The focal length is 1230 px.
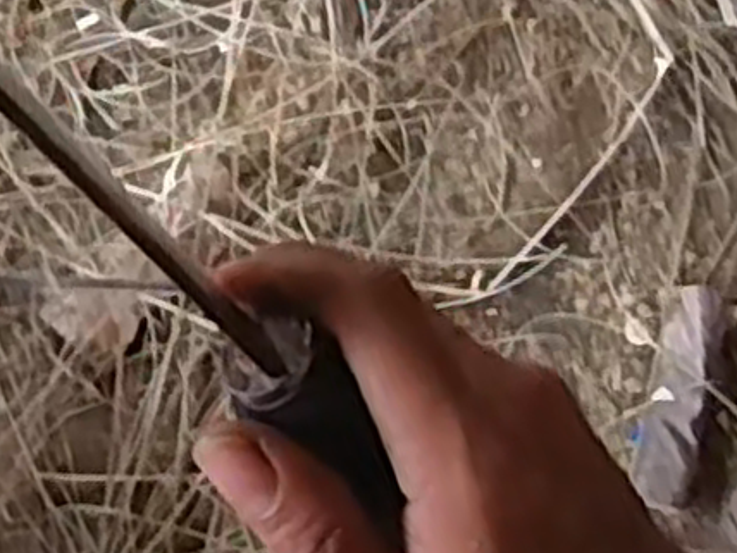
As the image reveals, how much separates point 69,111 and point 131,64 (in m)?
0.100

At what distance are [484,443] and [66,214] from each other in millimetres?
1344

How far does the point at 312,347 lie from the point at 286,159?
129.6cm

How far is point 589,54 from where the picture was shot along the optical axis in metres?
1.604

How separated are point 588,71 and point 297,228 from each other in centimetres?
44.0

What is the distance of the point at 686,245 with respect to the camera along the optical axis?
1532 millimetres

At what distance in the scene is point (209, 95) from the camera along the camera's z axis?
5.112 ft

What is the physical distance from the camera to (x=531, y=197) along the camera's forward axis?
5.131 feet

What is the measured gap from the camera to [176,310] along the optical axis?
146.9 cm

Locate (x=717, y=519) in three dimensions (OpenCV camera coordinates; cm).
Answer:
(41.6, 28.9, 144.9)

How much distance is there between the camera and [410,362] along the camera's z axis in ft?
0.839

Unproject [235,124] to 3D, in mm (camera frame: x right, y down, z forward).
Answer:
(-167, -191, 1546)

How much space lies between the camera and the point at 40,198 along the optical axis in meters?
1.534

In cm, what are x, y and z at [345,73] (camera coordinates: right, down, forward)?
(-2.8, -25.8, 155.6)

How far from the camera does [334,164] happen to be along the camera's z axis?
5.095ft

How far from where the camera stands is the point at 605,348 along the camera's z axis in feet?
4.925
